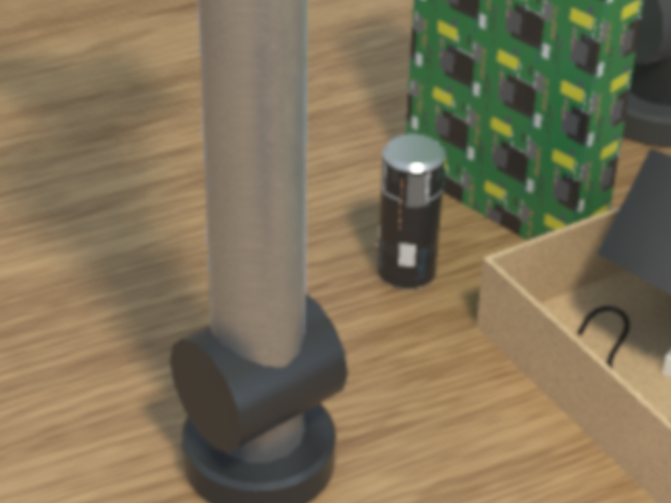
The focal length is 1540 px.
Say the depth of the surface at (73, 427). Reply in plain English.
Roughly 1.21 metres from the viewpoint.
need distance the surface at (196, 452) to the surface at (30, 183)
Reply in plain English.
Looks like 0.43 metres.
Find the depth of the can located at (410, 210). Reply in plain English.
It's 1.30 metres away.
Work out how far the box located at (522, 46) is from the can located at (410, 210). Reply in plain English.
Best guess: 0.17 metres.
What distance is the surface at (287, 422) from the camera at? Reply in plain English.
It's roughly 1.13 metres from the lens.
